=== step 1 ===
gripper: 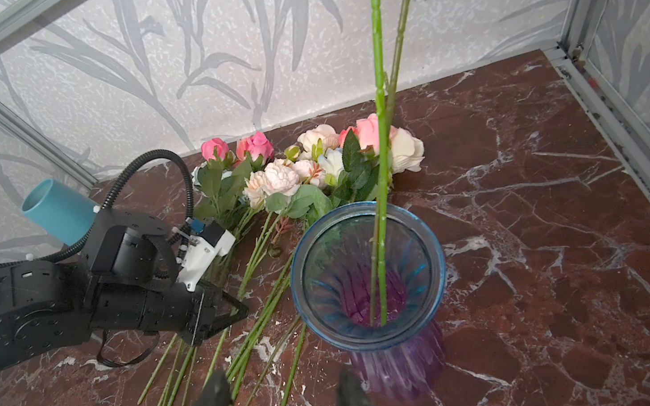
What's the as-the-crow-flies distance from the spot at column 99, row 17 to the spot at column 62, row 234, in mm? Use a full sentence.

The direct distance between the spot at column 99, row 17 and the spot at column 62, row 234 works out to 396 mm.

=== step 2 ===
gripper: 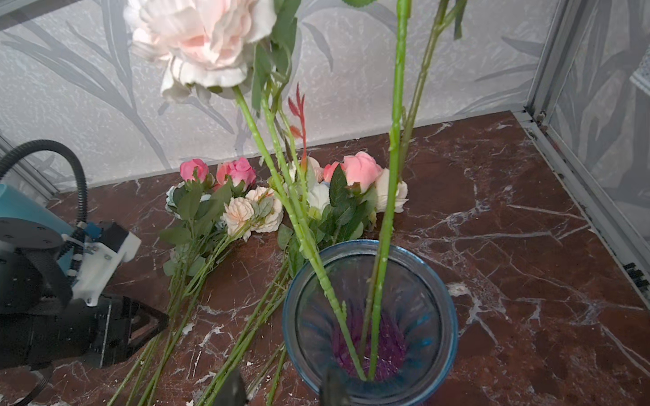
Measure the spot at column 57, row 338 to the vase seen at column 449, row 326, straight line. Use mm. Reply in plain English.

Straight-line distance, the spot at column 57, row 338 to the vase seen at column 449, row 326: 339 mm.

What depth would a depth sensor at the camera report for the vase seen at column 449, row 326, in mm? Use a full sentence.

By my estimate, the vase seen at column 449, row 326 is 179 mm from the camera.

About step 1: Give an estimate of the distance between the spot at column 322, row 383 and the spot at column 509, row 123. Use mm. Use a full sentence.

As the crow flies, the spot at column 322, row 383 to the spot at column 509, row 123 is 451 mm.

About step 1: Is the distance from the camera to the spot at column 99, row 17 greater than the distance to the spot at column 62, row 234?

yep

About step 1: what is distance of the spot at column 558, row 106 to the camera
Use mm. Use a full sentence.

The depth of the spot at column 558, row 106 is 509 mm.

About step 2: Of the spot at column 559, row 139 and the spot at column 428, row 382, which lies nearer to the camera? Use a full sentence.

Depth-wise, of the spot at column 559, row 139 and the spot at column 428, row 382, the nearer is the spot at column 428, row 382.

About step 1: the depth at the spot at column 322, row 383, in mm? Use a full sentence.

The spot at column 322, row 383 lies at roughly 377 mm from the camera.

